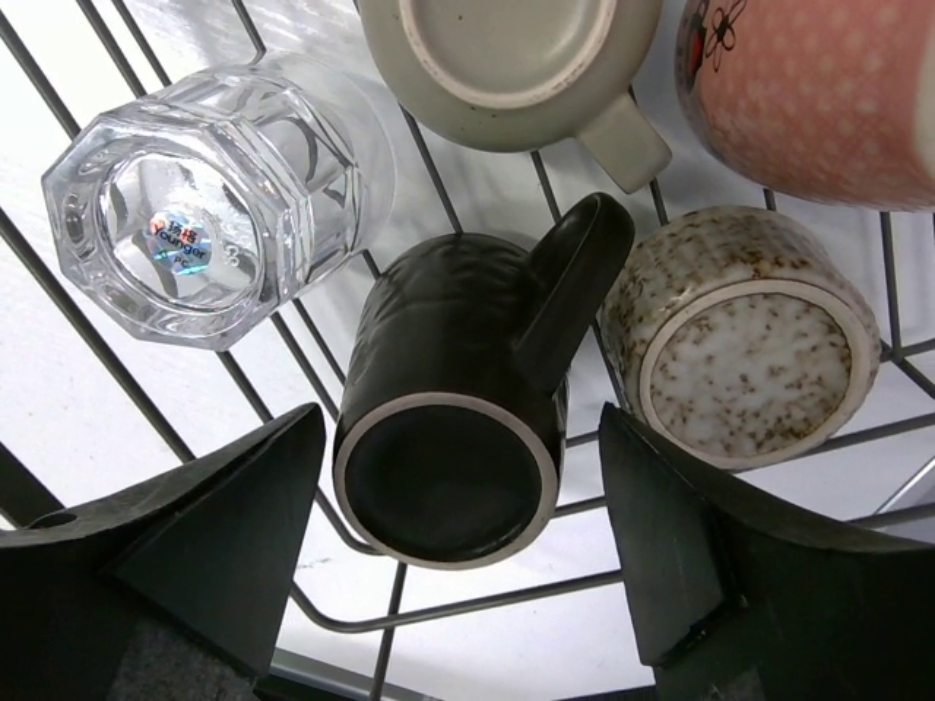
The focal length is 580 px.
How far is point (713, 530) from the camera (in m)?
0.07
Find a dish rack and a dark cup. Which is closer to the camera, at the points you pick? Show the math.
Dish rack: at (897, 351), depth ≈ 18.8 cm
Dark cup: at (449, 441), depth ≈ 12.0 cm
Compare the depths: 12.0 < 18.8
Closer to the camera: dark cup
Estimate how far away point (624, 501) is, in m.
0.12
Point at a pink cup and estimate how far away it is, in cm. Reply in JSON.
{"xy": [810, 94], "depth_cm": 9.3}
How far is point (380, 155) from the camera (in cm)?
16.7
